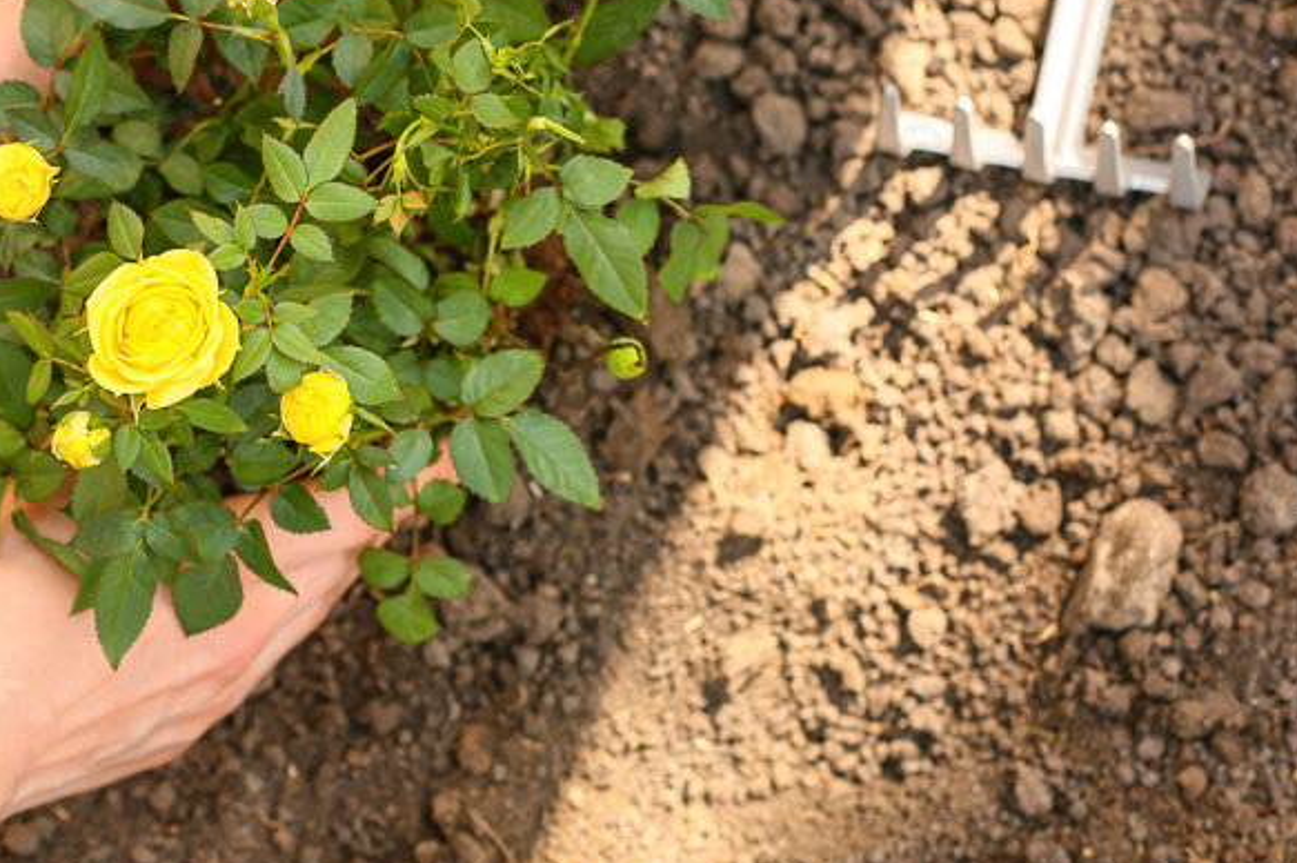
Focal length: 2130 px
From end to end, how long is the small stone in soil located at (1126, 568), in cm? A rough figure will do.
4

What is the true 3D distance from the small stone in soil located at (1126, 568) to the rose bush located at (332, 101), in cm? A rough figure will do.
28

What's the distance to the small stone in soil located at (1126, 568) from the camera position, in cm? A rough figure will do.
63

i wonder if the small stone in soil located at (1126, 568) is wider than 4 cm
No.

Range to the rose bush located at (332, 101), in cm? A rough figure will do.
55

